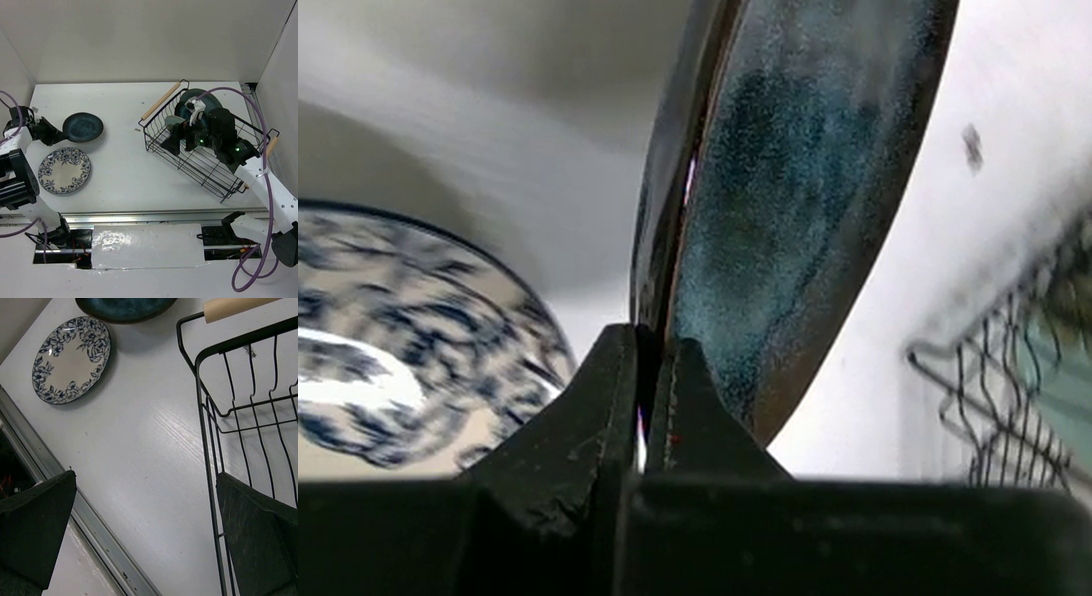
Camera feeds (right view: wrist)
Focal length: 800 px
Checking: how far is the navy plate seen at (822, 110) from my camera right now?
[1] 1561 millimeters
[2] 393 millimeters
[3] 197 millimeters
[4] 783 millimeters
3
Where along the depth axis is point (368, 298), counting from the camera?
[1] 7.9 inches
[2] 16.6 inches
1
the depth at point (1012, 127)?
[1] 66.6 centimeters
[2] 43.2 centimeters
2
